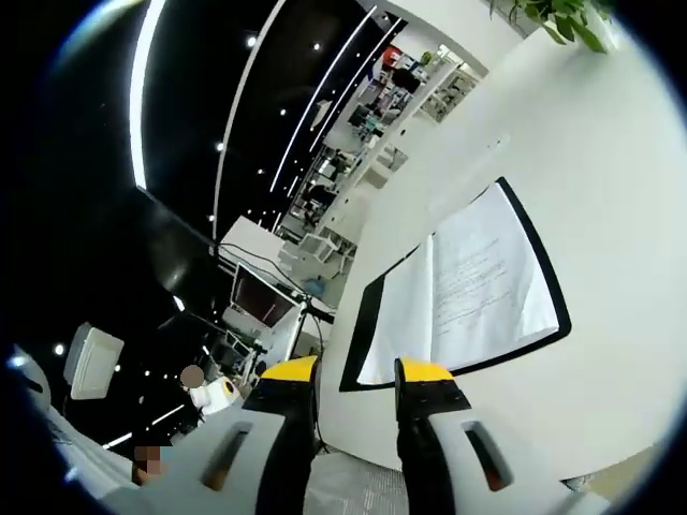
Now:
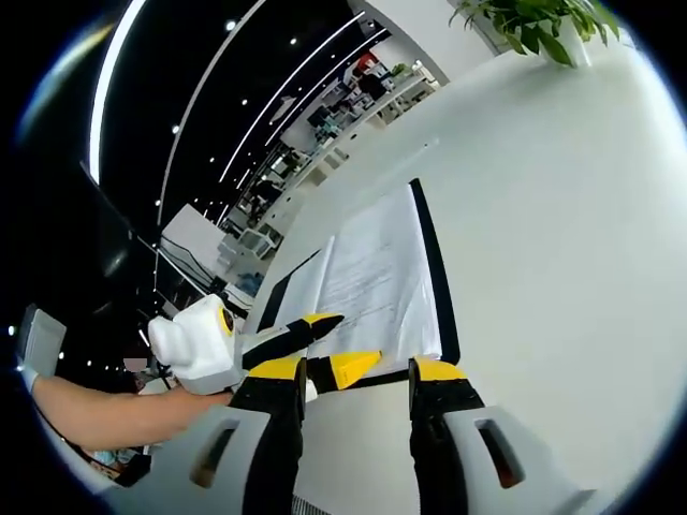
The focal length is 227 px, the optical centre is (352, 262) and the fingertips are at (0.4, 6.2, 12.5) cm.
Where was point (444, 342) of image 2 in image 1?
[559, 316]
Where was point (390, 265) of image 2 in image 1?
[503, 258]
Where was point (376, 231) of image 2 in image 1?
[479, 228]
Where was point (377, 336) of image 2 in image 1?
[504, 320]
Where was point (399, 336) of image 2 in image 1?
[524, 317]
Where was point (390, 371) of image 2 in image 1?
[517, 348]
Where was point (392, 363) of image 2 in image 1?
[518, 340]
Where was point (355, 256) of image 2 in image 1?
[464, 253]
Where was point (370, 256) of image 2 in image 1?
[481, 252]
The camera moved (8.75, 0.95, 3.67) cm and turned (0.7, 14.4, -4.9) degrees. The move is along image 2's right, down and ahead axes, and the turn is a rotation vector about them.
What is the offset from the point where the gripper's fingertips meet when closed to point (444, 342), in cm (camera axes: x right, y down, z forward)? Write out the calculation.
Match in image 1: (559, 316)
Lens distortion: too large to triangulate
Depth by eye ~ 16.0 cm
Right of the camera ~ 7.2 cm
Down from the camera ~ 6.3 cm
Offset = (right, down, depth) - fingertips = (7.2, 6.3, 16.0) - (0.4, 6.2, 12.5) = (6.8, 0.1, 3.5) cm
Between the fingers? no
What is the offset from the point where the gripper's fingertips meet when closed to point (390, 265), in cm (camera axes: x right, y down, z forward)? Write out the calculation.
Match in image 1: (503, 258)
Lens distortion: too large to triangulate
Depth by eye ~ 26.7 cm
Right of the camera = (x - centre x) * depth / focal length = (390 - 352) * 26.7 / 227 = 4.5 cm
Down from the camera = (y - centre y) * depth / focal length = (265 - 262) * 26.7 / 227 = 0.4 cm
Offset = (right, down, depth) - fingertips = (4.5, 0.4, 26.7) - (0.4, 6.2, 12.5) = (4.1, -5.8, 14.2) cm
Between the fingers? no
